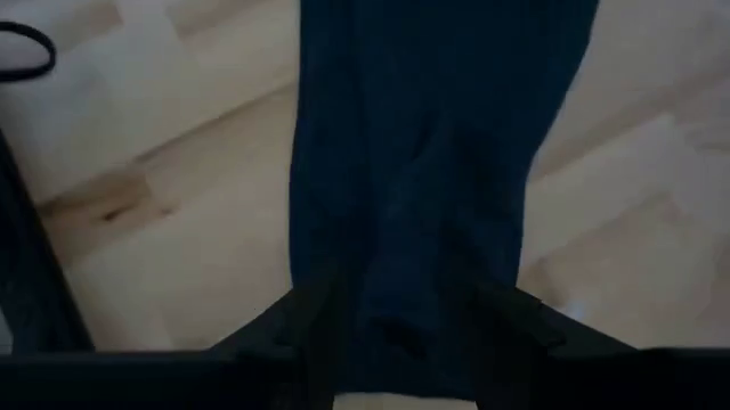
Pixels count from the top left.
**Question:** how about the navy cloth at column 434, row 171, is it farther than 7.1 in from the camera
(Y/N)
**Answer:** Y.

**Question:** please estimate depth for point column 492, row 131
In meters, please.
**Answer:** Estimated at 0.254 m.

